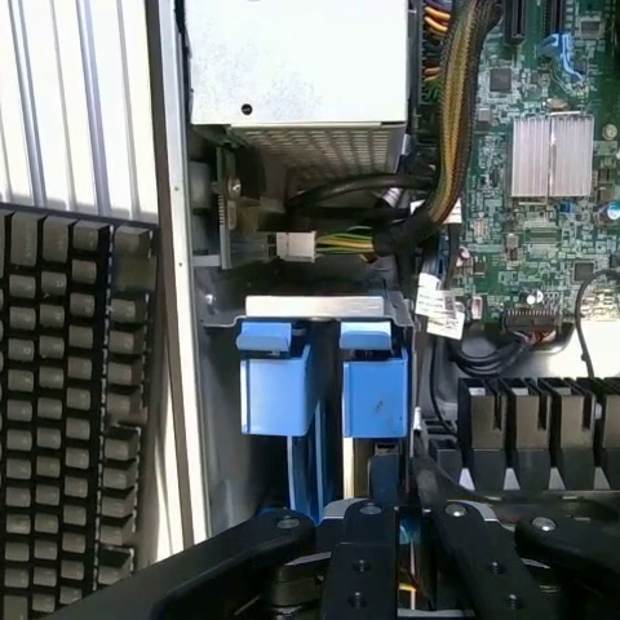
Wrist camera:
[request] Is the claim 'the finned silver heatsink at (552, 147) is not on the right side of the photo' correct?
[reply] No
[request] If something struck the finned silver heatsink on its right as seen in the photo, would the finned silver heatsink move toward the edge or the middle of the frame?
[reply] The middle
